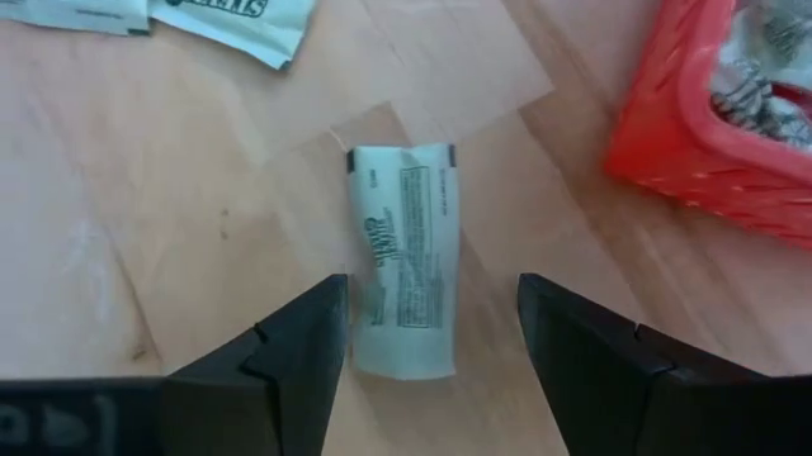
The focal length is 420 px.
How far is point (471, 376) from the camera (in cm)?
10.7
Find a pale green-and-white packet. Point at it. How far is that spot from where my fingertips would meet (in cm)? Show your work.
Where the fingertips would meet: at (445, 297), depth: about 10.9 cm
Pale green-and-white packet: at (404, 190), depth: about 11.1 cm
Forward = object depth - fingertip depth = 11.1 - 10.9 = 0.2 cm
Right of the fingertips: about -1.1 cm
Down from the fingertips: about -2.8 cm
Distance = sqrt(forward^2 + right^2 + down^2) = sqrt(0.2^2 + (-1.1)^2 + (-2.8)^2) = 3.0 cm
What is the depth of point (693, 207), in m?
0.11
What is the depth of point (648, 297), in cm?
10.9
